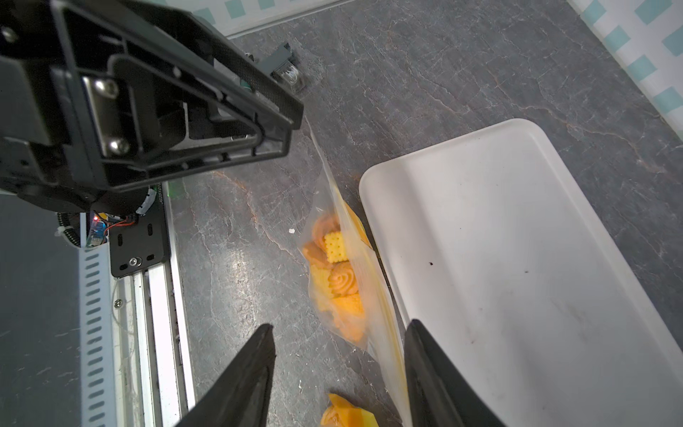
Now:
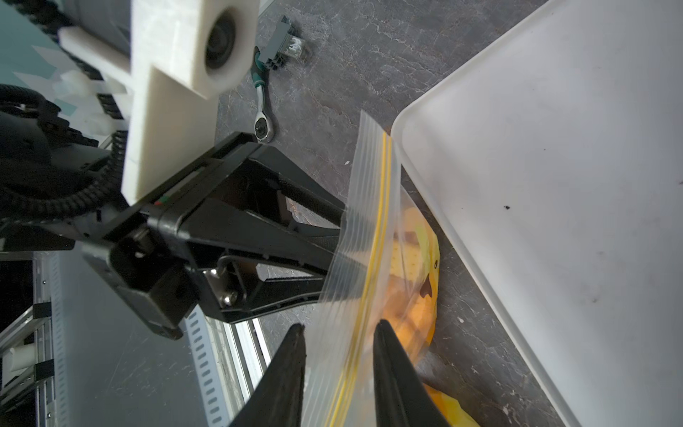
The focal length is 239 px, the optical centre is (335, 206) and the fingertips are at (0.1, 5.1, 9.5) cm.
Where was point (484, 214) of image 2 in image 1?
[415, 265]
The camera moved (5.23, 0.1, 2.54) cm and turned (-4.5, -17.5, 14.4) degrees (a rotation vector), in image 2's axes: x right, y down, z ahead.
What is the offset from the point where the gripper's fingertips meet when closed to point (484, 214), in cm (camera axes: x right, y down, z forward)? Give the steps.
Same point in image 1: (415, 265)
Lens distortion: small
Corrected for the turn = (415, 265) rotated by (4.5, 17.5, -14.4) degrees = (519, 219)
Disparity in x = 519 - 484 = 35 px
Pixels from centre = 519 - 335 = 184 px
Depth = (focal length * move right - pixels from centre * move ahead) / disparity = (239 * 5.23 - 184 * 2.54) / 35 = (1249.97 - 467.36) / 35 = 782.61 / 35 = 22.4 cm
Right of the camera = (x - centre x) * depth / focal length = (484 - 335) * 22.4 / 239 = 14.0 cm
Down from the camera = (y - centre y) * depth / focal length = (214 - 206) * 22.4 / 239 = 0.7 cm
Offset = (right, down, depth) - fingertips = (14.0, 0.7, 22.4) - (0.1, 5.1, 9.5) = (13.9, -4.4, 12.9) cm
Is that point where the fingertips would close? no
